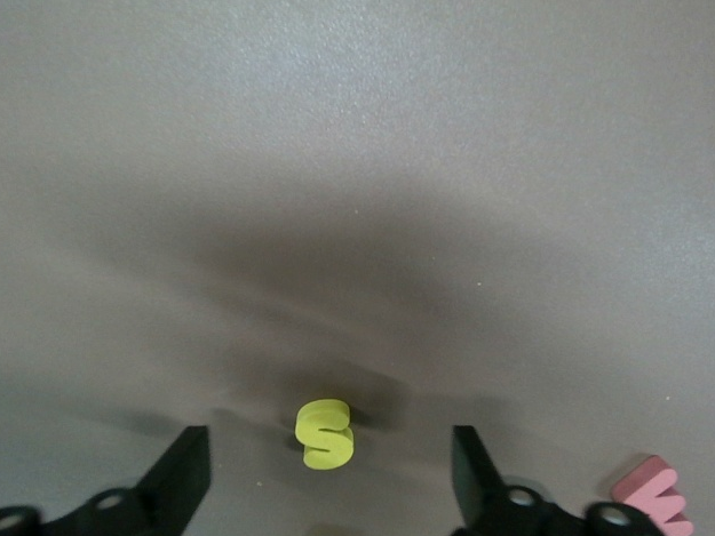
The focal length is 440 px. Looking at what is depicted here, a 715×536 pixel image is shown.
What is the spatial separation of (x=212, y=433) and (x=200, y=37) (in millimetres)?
134

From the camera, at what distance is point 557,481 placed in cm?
17.7

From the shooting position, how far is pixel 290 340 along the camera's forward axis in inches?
6.12

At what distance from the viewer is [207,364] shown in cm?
15.7

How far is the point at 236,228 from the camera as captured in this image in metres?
0.144

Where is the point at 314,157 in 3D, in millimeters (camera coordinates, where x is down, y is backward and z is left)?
(-35, -139, 14)

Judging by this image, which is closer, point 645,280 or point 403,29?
point 403,29

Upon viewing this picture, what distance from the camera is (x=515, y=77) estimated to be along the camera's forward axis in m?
0.135

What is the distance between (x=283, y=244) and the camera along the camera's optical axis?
146 mm

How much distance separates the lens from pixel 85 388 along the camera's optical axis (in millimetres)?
157

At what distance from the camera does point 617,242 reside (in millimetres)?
151

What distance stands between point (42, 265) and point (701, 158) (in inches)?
8.65

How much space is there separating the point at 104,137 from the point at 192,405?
0.095 meters

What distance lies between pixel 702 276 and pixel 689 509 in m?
0.104

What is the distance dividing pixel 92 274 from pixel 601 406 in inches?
7.49

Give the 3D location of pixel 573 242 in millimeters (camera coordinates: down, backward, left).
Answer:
(-9, -150, -74)

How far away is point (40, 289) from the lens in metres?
0.147

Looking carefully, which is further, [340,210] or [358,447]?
[358,447]

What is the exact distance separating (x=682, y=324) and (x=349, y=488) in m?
0.140

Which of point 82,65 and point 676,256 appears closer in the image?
point 82,65

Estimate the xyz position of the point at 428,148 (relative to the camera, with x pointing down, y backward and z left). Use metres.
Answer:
(-0.038, -0.140, -0.022)
